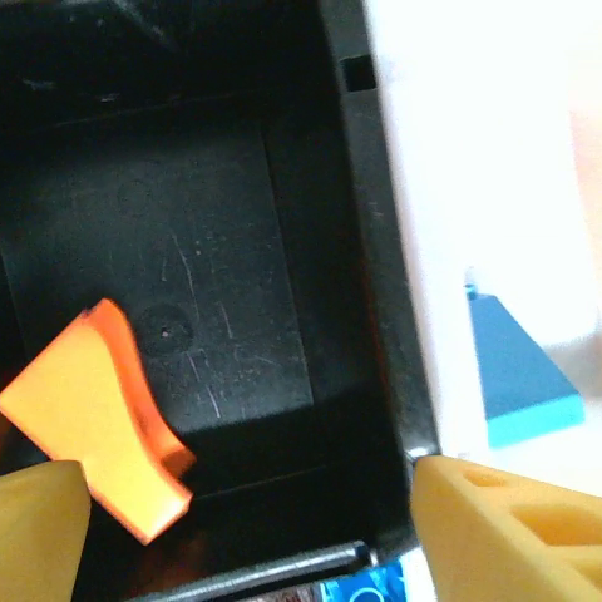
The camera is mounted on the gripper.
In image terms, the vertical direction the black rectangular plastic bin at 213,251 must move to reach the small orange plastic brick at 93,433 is down.
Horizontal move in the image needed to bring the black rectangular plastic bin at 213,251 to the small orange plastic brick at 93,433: left.
